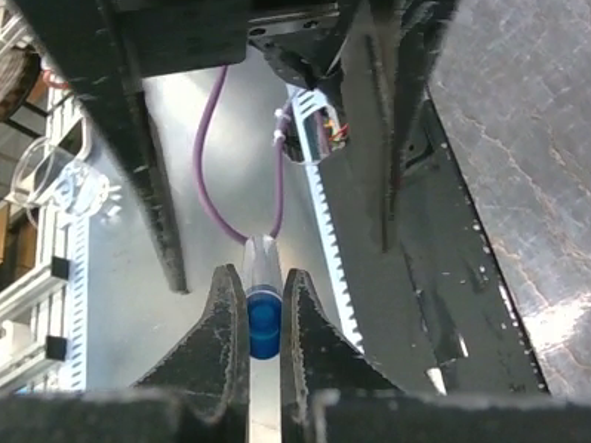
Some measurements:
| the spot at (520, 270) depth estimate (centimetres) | 39 |
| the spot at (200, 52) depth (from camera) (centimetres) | 20 |
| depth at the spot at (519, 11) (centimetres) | 46 |
